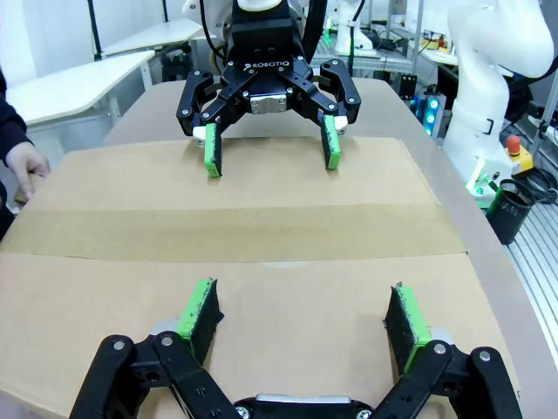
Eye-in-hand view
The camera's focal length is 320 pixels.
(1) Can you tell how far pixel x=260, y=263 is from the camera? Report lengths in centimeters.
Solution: Pixel x=260, y=263 sits about 16.9 cm away.
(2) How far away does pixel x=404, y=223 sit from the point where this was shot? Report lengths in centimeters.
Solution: 18.8 cm or so.
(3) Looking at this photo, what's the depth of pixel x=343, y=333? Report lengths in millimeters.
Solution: About 136 mm.
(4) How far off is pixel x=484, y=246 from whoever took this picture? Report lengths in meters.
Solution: Approximately 0.319 m.
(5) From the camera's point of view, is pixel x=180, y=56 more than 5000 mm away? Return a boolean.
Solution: False
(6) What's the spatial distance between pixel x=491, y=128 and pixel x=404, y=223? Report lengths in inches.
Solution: Roughly 19.4 in.
